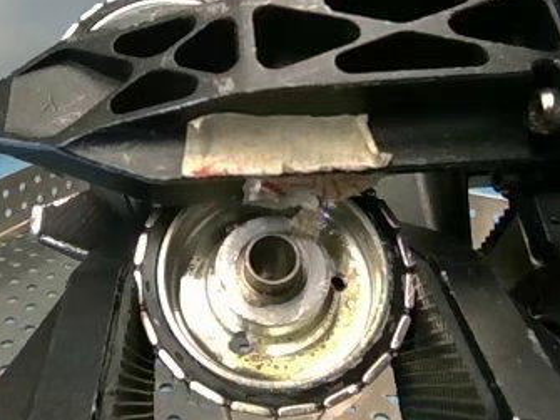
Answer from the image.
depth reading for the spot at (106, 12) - 9.4 cm
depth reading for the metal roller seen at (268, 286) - 8.4 cm
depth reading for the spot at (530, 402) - 6.6 cm
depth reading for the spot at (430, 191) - 10.0 cm
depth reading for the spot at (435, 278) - 8.2 cm
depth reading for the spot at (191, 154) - 8.2 cm
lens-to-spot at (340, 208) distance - 8.7 cm
